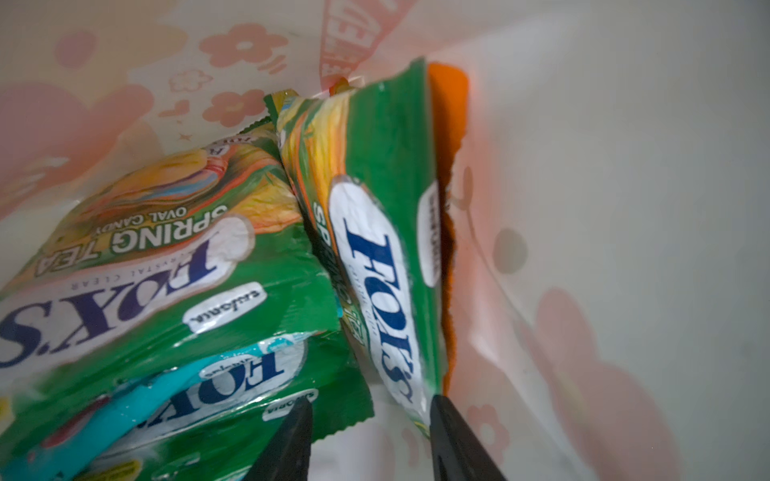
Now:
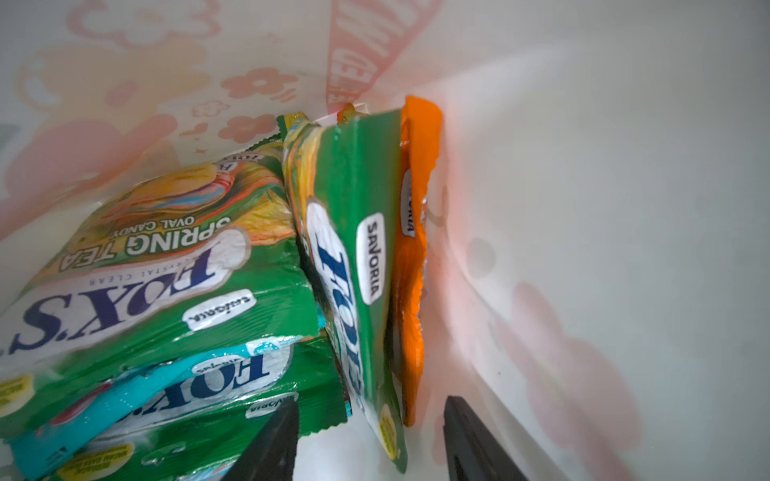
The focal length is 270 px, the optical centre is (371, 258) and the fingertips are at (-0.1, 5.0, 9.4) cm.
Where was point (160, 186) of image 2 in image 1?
[144, 176]
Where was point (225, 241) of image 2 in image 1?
[224, 231]
